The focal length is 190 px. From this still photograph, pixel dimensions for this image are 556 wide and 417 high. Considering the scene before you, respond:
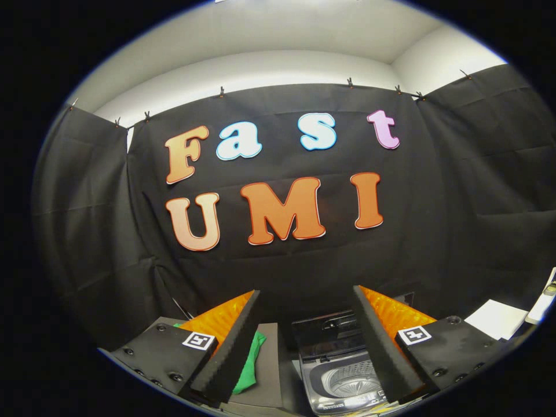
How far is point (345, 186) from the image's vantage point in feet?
2.816

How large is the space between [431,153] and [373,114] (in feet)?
1.429

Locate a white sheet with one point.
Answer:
(497, 318)

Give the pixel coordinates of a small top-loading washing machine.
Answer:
(337, 370)

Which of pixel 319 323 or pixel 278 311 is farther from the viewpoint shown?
pixel 278 311

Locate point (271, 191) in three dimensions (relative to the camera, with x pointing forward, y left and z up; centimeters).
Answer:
(88.6, 3.2, 9.2)

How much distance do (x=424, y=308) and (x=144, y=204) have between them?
1.910 m

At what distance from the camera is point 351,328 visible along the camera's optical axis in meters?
0.390

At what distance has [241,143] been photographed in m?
0.906

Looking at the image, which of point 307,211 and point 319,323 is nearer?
point 319,323

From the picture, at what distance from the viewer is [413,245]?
2.692 ft

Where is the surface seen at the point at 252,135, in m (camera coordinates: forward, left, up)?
(0.901, 0.142, 0.428)

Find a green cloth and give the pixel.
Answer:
(251, 362)

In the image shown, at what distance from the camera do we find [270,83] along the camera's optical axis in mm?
898

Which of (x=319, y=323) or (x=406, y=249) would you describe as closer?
(x=319, y=323)

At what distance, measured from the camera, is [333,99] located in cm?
86.0

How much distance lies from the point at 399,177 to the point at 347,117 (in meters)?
0.462

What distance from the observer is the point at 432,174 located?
0.796 metres

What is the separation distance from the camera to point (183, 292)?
3.218 ft

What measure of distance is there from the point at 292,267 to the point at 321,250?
175 millimetres
